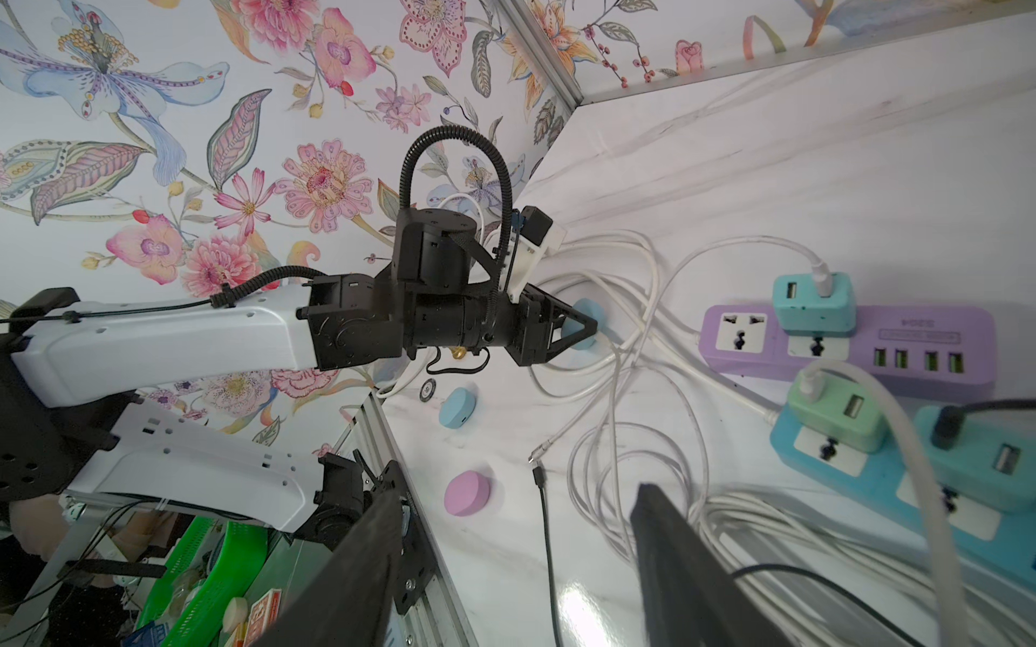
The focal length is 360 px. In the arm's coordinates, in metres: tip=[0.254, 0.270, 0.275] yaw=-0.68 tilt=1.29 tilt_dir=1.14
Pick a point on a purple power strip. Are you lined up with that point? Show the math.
Purple power strip: at (926, 349)
Spot straight below the gripper: (762, 609)
Error right in the image: about 0.147 m
Error up in the image: about 0.110 m
Image right, in the arm's axes = (cos(yaw), sin(yaw)) = (cos(-0.68), sin(-0.68)) = (0.778, -0.629)
Image up, in the arm's axes = (-sin(yaw), cos(yaw)) = (0.629, 0.778)
Move = error right * image right + error up * image up = 0.147 * (0.778, -0.629) + 0.110 * (0.629, 0.778) = (0.184, -0.007) m
Goal = tip + move = (0.254, 0.270) + (0.184, -0.007) = (0.438, 0.263) m
Length of the move = sqrt(0.184^2 + (-0.007)^2) = 0.184 m
Lined up (within 0.02 m)? 0.184 >= 0.02, so no
